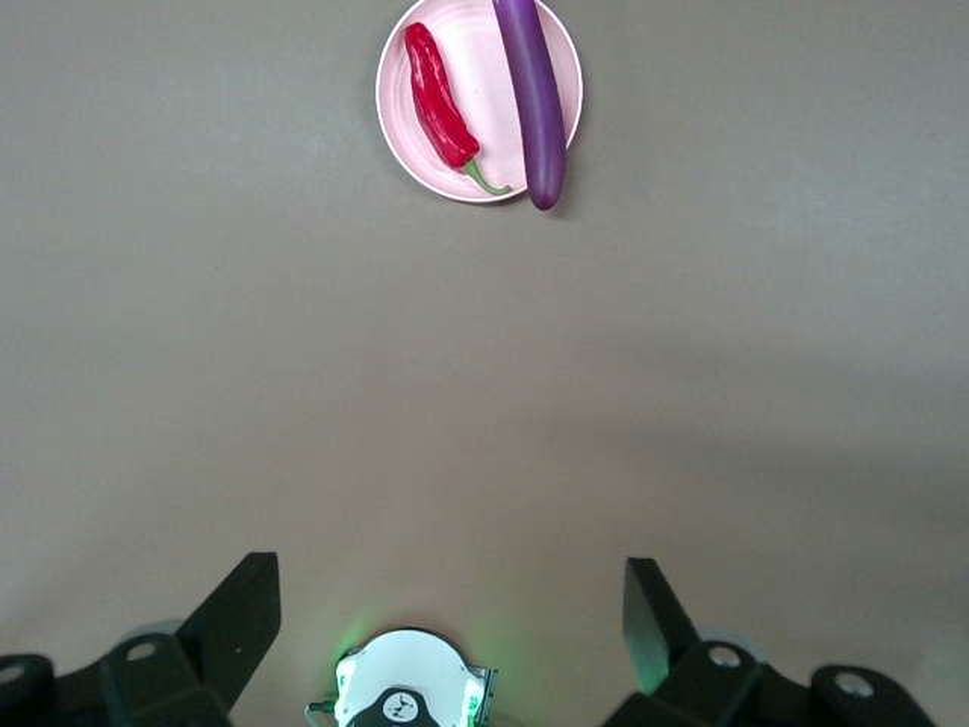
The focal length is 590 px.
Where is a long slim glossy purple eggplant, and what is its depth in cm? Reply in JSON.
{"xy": [526, 49], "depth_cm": 50.9}
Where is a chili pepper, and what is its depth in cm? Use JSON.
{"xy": [439, 114], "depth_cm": 55.1}
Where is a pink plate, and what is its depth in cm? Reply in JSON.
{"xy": [462, 26], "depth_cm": 56.3}
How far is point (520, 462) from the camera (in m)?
0.67
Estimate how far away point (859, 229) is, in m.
0.60
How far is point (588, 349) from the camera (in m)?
0.64
